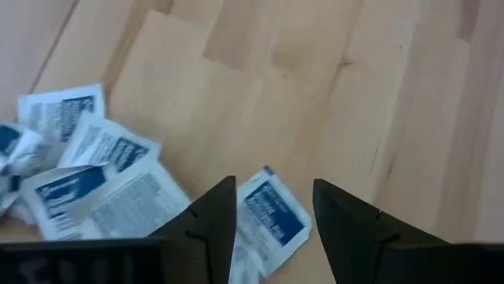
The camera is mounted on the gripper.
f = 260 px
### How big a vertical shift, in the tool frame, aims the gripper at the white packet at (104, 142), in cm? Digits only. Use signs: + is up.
+0.8

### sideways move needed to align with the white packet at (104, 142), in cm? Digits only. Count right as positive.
-9.5

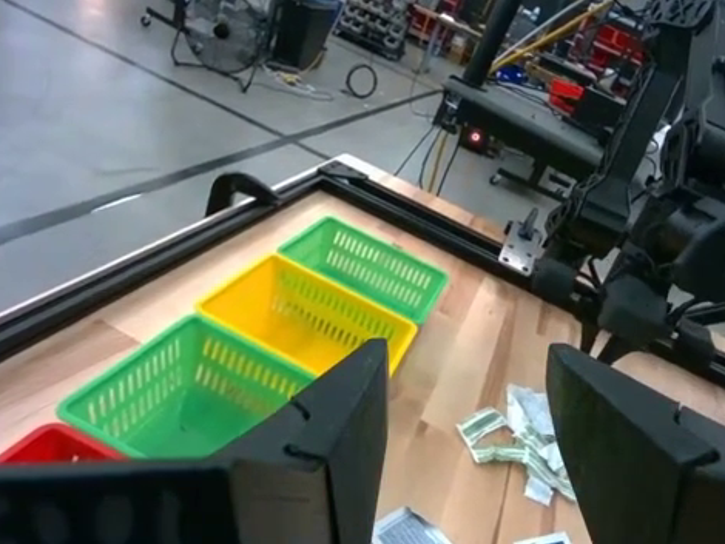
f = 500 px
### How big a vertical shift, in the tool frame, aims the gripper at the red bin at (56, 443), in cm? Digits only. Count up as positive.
-11.3

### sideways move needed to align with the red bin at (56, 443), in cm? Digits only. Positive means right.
-20.3

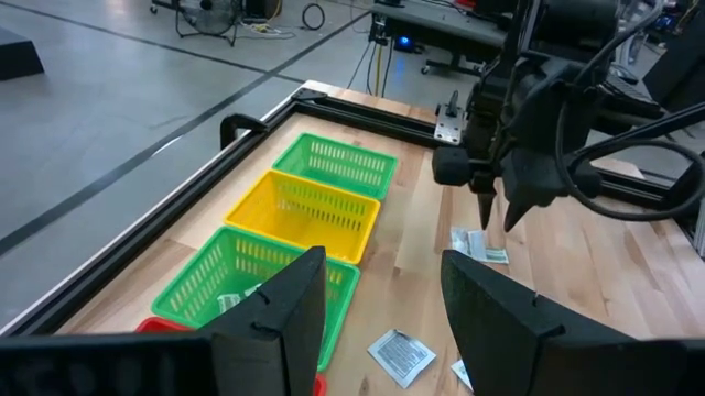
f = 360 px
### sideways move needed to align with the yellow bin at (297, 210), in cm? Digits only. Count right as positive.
-9.0

